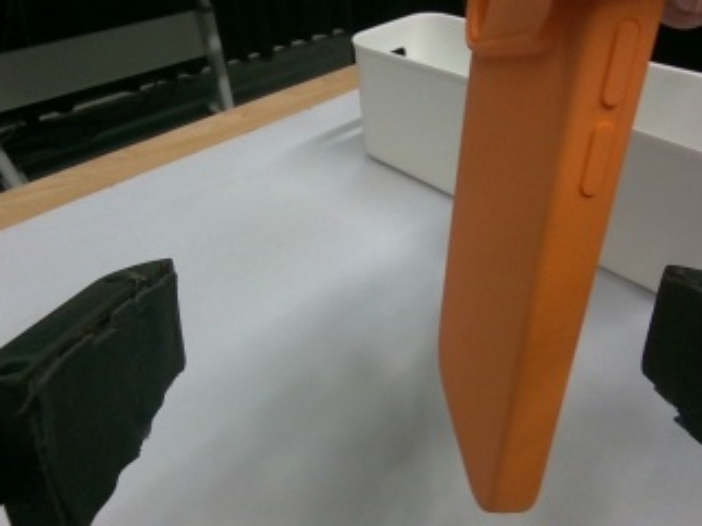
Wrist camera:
Say the depth of pixel [161, 51]. I need it in cm. Leave out the unit.
Answer: 163
Depth to pixel [255, 163], please. I need it in cm. Leave out the unit.
Answer: 41
Order pixel [402, 465] and pixel [216, 84] by distance to the camera: which is closest?
Answer: pixel [402, 465]
Distance, pixel [402, 465] to pixel [336, 55]? I need it in cm. Leave out the unit.
Answer: 246
Tell me how far it is between pixel [352, 362] and pixel [216, 84]. I need it in cm. Leave out the unit.
Answer: 176
Is pixel [336, 55] nearer the camera than pixel [635, 244], or is it the reverse?
Answer: pixel [635, 244]
From this vantage point, how far off is pixel [352, 362]? I need it in cm. Leave out the unit.
Answer: 25
